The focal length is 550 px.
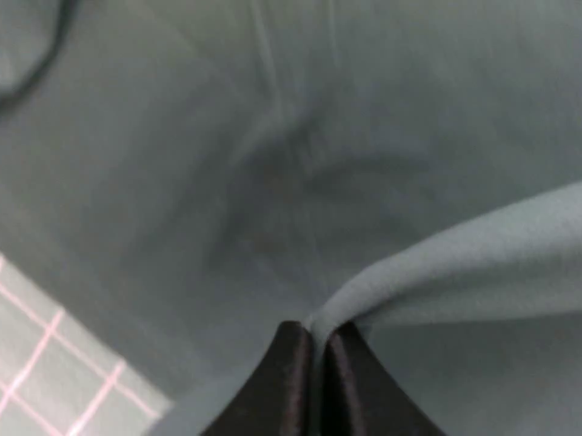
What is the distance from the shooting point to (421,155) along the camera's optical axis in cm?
20.6

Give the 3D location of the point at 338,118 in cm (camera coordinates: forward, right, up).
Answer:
(21.1, 1.8, 3.9)

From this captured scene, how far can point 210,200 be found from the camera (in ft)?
0.766

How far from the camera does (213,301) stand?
24.5 centimetres

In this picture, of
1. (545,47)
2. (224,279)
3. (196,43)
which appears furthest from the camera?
(224,279)

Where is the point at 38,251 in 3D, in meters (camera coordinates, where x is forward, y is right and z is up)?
(0.260, -0.118, -0.016)

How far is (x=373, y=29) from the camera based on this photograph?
200 millimetres

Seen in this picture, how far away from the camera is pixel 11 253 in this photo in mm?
266

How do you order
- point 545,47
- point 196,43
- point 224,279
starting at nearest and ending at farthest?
point 545,47
point 196,43
point 224,279

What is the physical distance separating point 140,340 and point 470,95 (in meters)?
0.181

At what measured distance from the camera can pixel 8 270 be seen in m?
0.271

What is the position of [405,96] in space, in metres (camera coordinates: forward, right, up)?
(0.203, 0.042, 0.045)

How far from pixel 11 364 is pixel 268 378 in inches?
9.63

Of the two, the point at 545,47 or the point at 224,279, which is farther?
the point at 224,279

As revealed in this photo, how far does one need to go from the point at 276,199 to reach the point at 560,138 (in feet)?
0.356

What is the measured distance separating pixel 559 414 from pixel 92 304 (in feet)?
0.684

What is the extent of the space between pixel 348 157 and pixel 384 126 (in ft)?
0.060

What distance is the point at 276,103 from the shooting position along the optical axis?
0.216 metres

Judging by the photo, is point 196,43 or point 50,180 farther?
point 50,180

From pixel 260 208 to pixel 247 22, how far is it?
73 mm

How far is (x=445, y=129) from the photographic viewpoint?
0.202m

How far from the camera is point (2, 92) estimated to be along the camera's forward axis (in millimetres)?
239
